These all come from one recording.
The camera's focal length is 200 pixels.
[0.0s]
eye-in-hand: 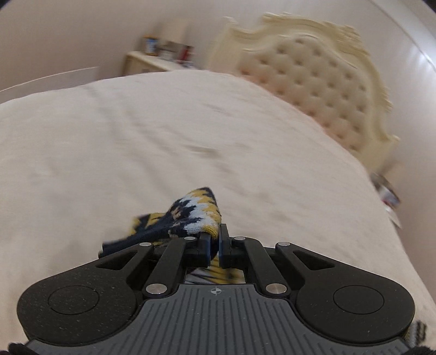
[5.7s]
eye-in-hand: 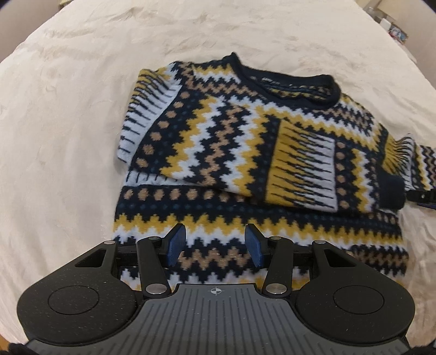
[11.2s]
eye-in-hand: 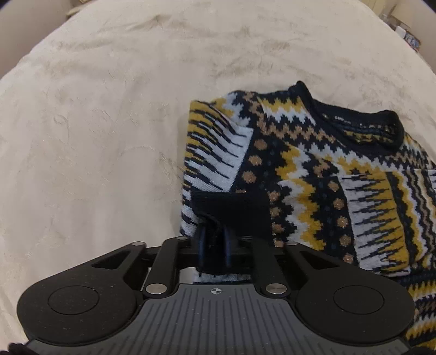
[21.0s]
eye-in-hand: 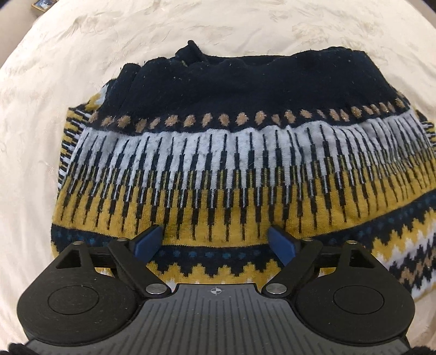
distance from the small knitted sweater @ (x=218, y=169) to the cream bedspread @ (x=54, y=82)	0.29 m
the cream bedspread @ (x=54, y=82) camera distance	0.20 m
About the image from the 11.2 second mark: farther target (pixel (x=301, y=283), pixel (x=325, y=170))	pixel (x=325, y=170)
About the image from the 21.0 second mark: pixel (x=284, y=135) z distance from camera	0.15 m
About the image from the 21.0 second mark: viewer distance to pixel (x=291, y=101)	0.16 m
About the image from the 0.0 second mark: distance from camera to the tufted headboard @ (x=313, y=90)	1.23 m
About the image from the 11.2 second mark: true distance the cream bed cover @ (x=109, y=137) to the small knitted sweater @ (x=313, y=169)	0.22 m
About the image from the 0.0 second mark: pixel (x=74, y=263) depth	0.22 m
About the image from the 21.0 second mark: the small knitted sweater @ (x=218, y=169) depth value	0.15 m
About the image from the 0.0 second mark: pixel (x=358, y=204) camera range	0.80 m
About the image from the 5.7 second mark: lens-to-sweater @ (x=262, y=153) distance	0.23 m
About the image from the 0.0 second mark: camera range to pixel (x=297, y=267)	0.07 m
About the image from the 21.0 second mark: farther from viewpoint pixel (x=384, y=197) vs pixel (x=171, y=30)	pixel (x=171, y=30)
